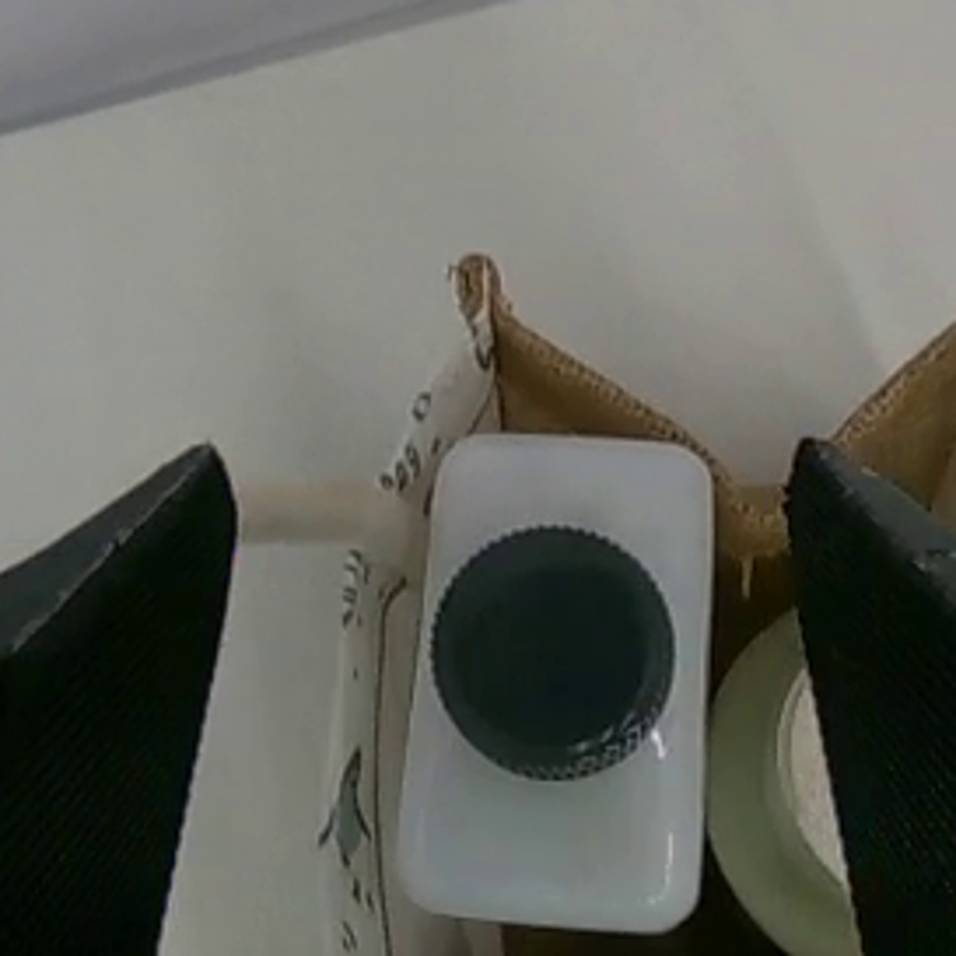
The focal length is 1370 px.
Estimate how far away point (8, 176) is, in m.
0.44
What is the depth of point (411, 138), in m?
0.44
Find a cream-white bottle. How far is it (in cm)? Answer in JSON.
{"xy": [782, 796], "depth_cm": 21.0}
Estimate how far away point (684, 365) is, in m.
0.40
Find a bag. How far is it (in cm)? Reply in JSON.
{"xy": [933, 404], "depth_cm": 24.5}
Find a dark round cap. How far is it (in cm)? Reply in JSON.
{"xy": [555, 674], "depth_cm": 19.2}
